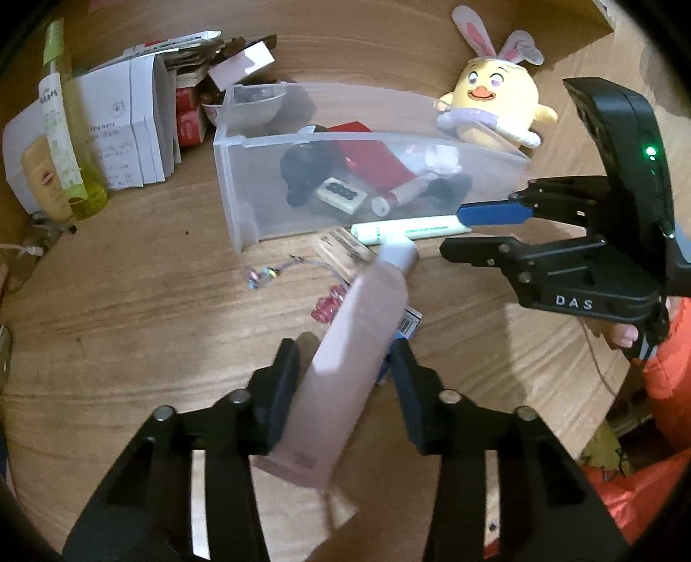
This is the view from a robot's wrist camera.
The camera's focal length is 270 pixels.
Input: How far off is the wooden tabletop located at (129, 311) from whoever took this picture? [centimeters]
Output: Approx. 12.5 cm.
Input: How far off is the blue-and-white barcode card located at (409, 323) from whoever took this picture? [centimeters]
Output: Approx. 14.2 cm.
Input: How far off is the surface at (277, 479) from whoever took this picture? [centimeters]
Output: Approx. 8.9 cm.
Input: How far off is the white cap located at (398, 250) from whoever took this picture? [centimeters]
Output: Approx. 16.2 cm.
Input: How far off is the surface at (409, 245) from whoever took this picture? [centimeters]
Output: Approx. 16.7 cm.
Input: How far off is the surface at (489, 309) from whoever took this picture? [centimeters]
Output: Approx. 16.6 cm.
